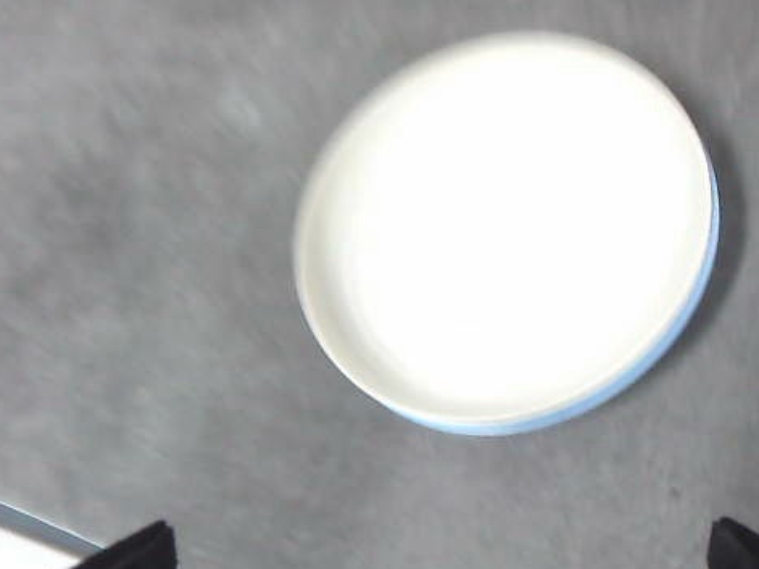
Which way must the white plate at [501, 226] move to reach the blue plate at [698, 284], left or right? right
Looking at this image, is the blue plate at [698, 284] too wide for a gripper whose fingers open to 500 mm? (yes/no) No.
